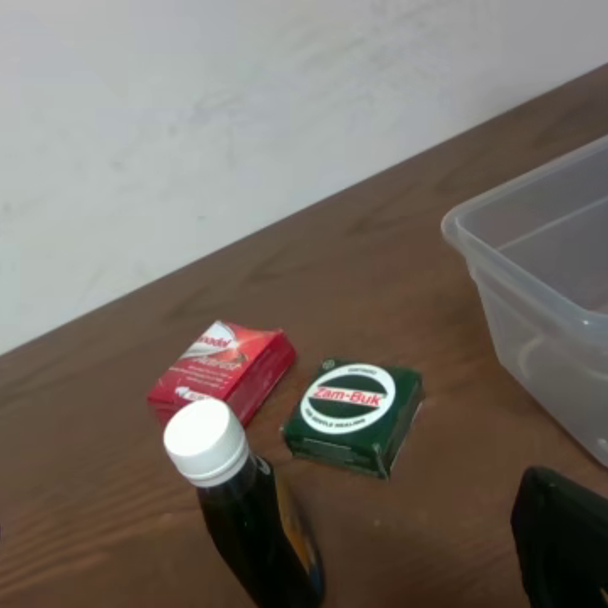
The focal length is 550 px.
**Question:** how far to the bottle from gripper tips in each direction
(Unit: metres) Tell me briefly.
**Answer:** Head 0.011 m to the right, 0.114 m down and 0.087 m forward.

